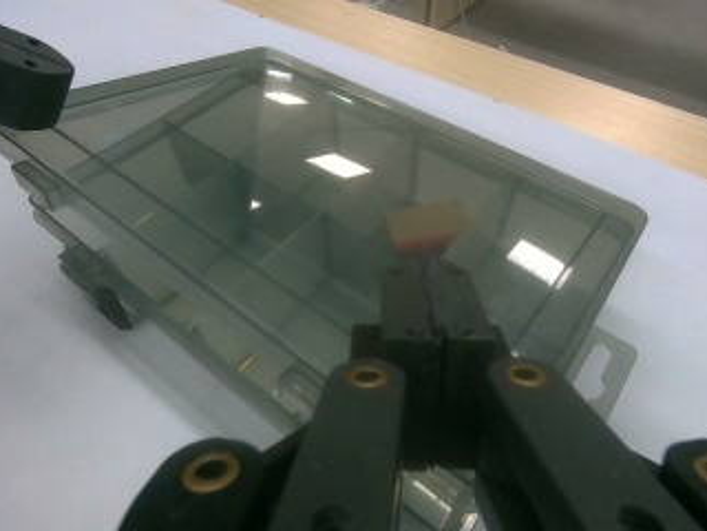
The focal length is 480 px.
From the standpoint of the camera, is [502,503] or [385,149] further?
[385,149]

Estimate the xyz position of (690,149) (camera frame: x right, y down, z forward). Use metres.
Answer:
(0.218, -0.075, 0.298)

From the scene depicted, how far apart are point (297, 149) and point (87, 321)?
117 mm

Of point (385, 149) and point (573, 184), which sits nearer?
point (573, 184)

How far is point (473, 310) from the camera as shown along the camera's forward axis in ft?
0.263

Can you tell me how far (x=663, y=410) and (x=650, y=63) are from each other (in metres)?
1.853

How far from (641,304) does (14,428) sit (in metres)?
0.254

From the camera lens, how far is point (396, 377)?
0.068 m

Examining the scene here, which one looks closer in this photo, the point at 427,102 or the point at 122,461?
the point at 122,461

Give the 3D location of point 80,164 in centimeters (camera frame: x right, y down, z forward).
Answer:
(-9.8, -3.6, 17.8)

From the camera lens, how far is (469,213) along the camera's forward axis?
196 millimetres

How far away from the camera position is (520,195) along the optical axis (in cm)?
19.1

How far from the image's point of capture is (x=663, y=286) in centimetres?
20.9

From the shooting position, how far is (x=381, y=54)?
37.8 cm

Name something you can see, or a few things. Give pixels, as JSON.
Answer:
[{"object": "box", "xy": [275, 200]}]

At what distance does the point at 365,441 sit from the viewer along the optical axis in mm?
56

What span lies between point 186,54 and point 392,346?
0.335 metres

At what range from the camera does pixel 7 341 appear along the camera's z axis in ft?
0.664
